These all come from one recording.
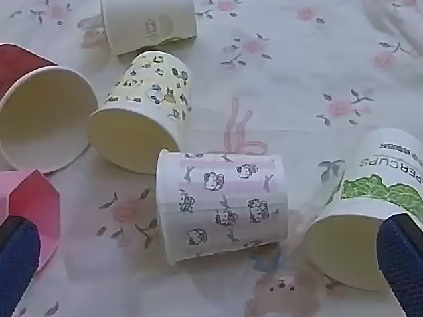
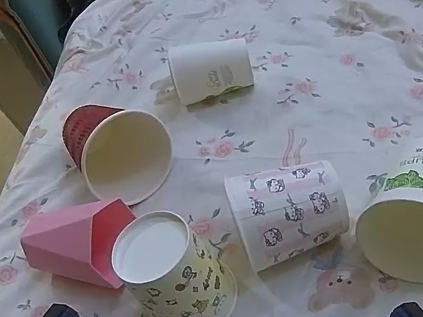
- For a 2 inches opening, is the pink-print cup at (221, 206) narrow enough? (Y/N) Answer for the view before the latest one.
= N
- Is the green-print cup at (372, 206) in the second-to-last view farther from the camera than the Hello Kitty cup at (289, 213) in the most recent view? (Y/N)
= N
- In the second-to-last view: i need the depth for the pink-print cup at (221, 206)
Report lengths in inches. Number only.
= 8.6
